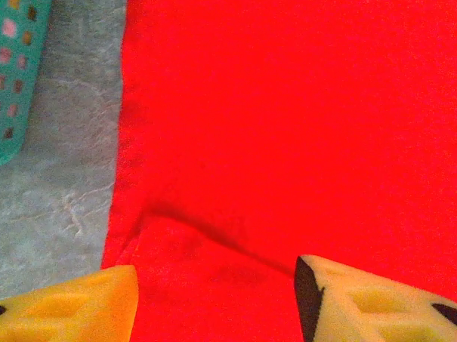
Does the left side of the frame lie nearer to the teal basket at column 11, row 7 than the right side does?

Yes

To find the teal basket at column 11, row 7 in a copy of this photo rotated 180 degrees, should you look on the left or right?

Right

